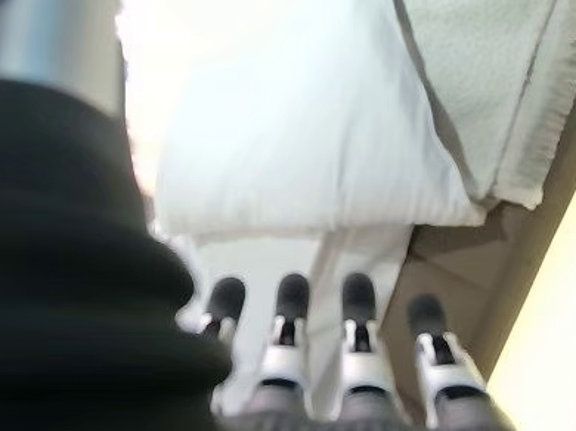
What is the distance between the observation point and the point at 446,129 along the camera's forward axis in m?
0.613

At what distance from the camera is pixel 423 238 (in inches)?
29.06

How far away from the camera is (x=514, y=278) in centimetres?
62.3

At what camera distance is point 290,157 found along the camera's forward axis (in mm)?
704

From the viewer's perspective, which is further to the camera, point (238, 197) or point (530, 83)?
point (238, 197)

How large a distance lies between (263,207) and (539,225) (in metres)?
0.420

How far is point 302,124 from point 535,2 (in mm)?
339

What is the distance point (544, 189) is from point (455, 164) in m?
0.137

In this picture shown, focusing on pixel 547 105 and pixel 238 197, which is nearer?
pixel 547 105

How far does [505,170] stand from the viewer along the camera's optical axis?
0.592 m

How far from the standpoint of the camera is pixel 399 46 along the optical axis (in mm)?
616

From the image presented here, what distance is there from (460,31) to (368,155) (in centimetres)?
20.5

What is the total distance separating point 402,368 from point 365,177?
33.4 cm

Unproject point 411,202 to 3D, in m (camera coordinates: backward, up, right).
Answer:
(-0.589, 0.017, 0.162)

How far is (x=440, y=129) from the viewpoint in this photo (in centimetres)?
62.1

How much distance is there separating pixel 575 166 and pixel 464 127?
0.160 metres

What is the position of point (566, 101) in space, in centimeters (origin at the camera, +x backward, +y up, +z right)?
(-58.0, 14.7, 35.7)

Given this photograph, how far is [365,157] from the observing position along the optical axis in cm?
61.1

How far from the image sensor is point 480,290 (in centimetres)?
64.0

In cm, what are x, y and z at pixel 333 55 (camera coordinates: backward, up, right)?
(-66.7, 23.4, 6.4)
